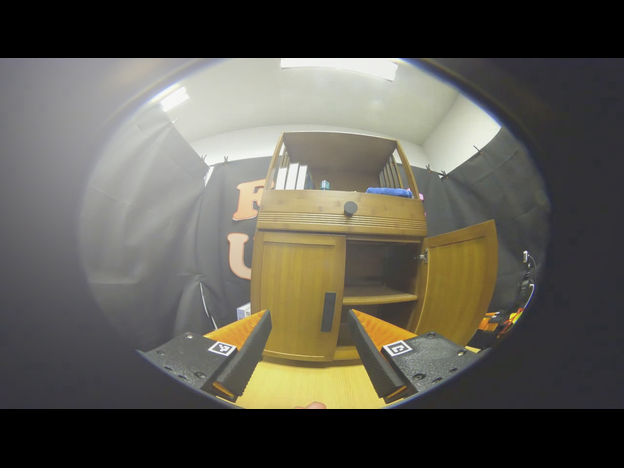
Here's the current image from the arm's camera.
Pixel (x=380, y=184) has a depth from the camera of 85.6 centimeters.
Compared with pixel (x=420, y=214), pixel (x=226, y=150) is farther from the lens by 113.6 centimeters.
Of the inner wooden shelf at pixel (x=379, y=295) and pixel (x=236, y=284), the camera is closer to the inner wooden shelf at pixel (x=379, y=295).
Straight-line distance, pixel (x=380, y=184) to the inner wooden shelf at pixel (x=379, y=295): 73.9 centimeters.
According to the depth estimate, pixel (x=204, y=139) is 160.4 centimeters from the camera.
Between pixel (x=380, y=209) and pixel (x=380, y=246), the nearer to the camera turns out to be pixel (x=380, y=209).
